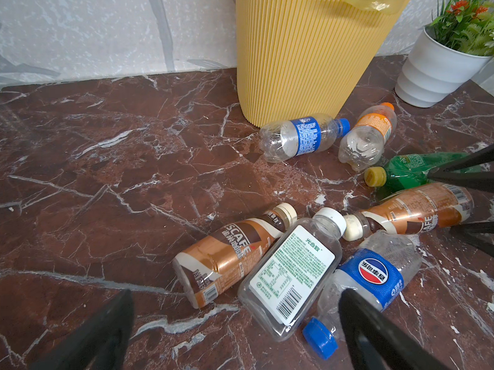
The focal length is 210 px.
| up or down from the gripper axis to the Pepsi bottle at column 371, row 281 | down |
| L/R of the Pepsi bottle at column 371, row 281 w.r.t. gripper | right |
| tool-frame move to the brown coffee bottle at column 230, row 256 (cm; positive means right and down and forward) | (-0.5, 7.3, 10.1) |
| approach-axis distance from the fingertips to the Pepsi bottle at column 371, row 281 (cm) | 8.8 |
